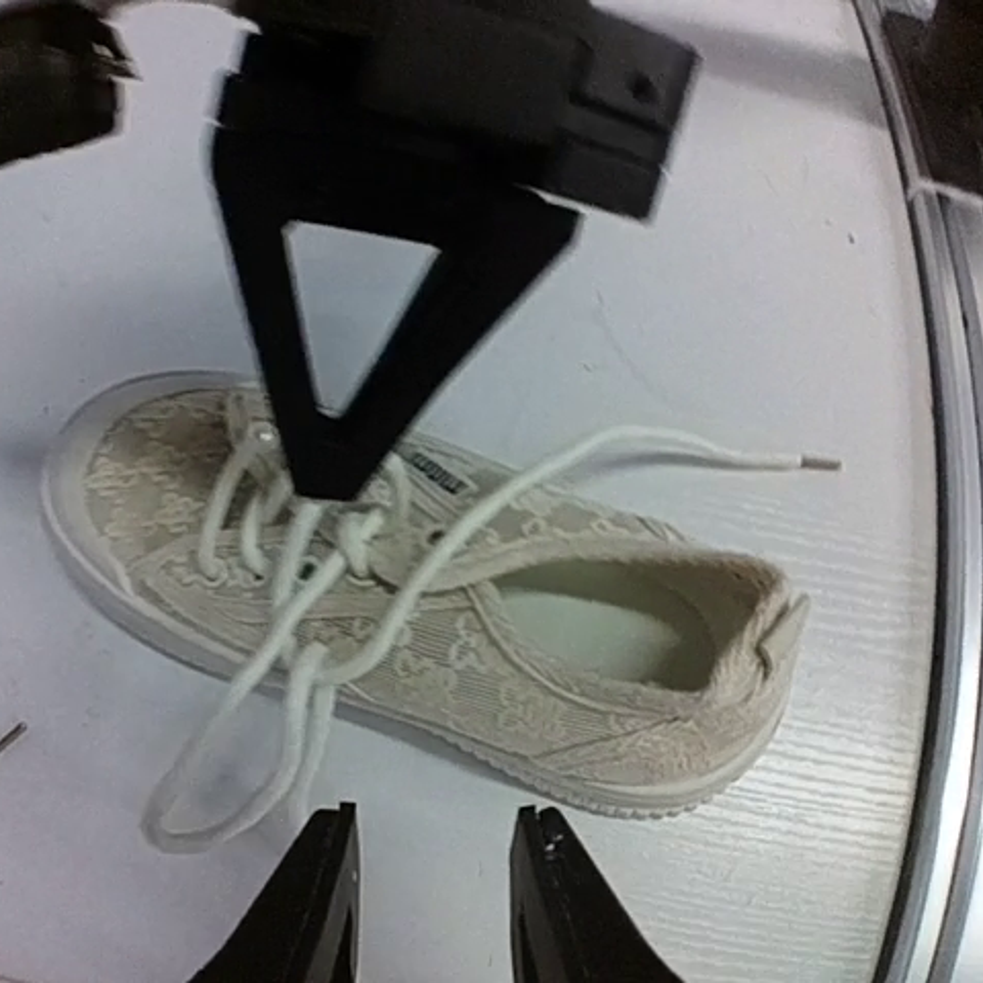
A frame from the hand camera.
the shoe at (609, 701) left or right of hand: right
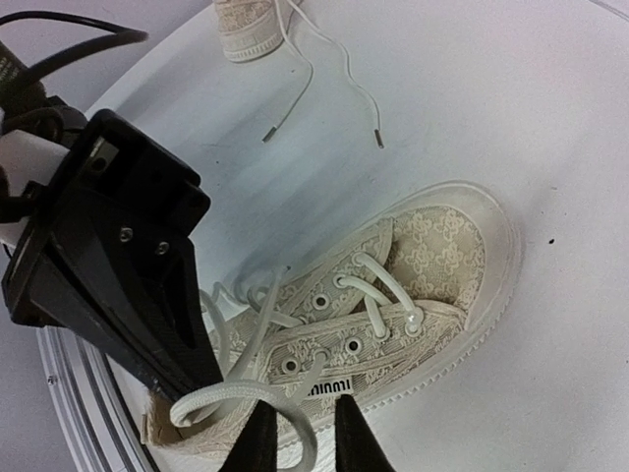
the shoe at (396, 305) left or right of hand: right
